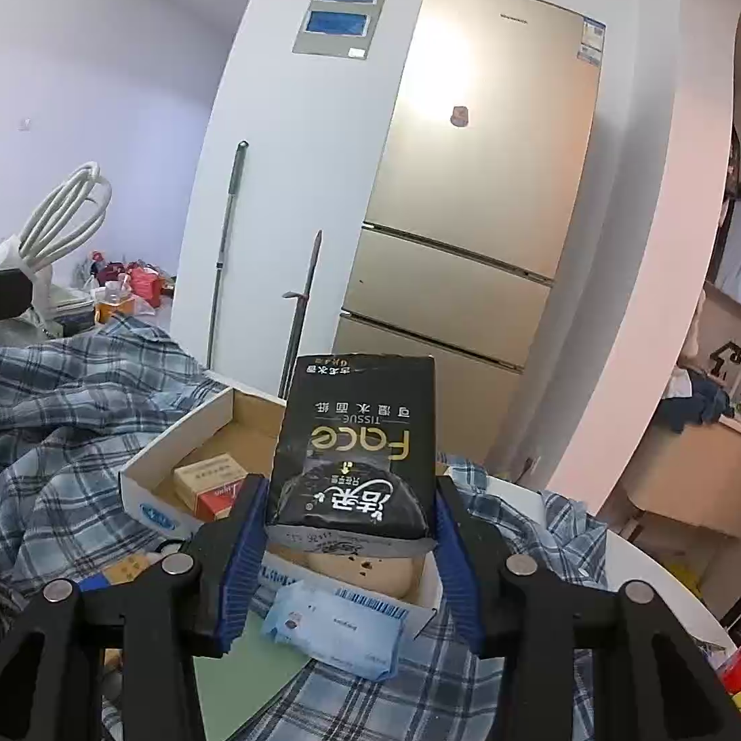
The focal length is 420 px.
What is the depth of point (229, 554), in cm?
8.2
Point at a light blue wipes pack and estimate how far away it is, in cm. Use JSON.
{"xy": [335, 630], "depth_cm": 20.5}
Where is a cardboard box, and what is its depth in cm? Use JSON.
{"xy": [237, 422], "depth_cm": 43.3}
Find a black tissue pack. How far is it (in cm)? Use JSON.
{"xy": [354, 462], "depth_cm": 11.3}
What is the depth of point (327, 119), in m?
1.43
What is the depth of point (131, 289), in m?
2.62
